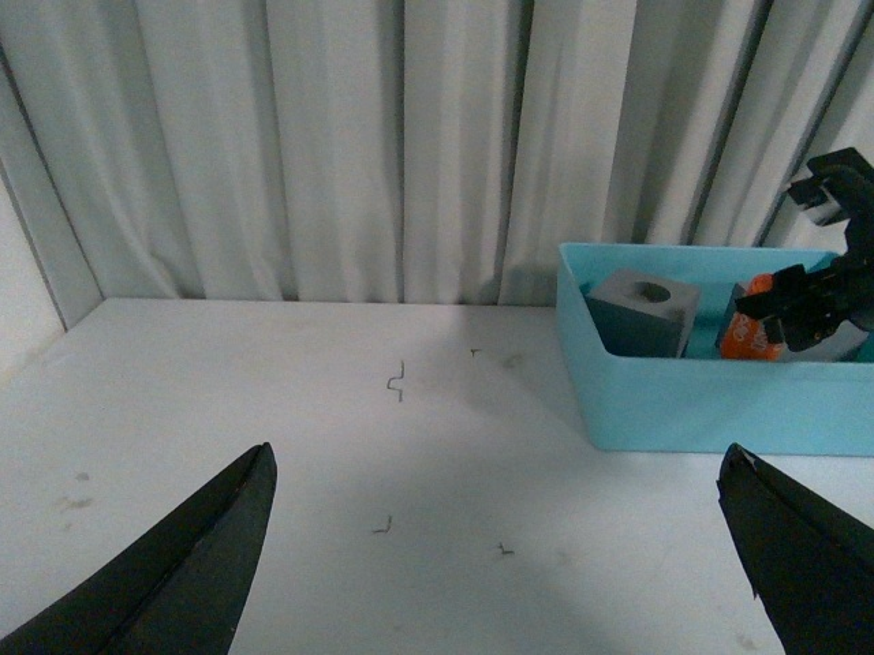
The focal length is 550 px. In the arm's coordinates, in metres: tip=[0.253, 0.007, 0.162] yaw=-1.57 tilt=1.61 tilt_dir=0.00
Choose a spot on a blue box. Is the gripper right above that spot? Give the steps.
Blue box: at (617, 389)
Spot straight below the gripper: below the image
Error right in the image ≈ 0.142 m
Error up in the image ≈ 0.281 m
Image right, in the arm's axes = (cos(yaw), sin(yaw)) = (cos(-1.57), sin(-1.57)) = (0.001, -1.000)
Image up, in the arm's axes = (-sin(yaw), cos(yaw)) = (1.000, 0.001)
Move = error right × image right + error up × image up = 0.142 × (0.001, -1.000) + 0.281 × (1.000, 0.001) = (0.281, -0.142) m
New position = tip + move = (0.253, 0.007) + (0.281, -0.142) = (0.534, -0.135) m
Distance to move = √(0.281² + (-0.142)²) = 0.315 m
Lined up (within 0.02 m)? 0.315 ≥ 0.02, so no
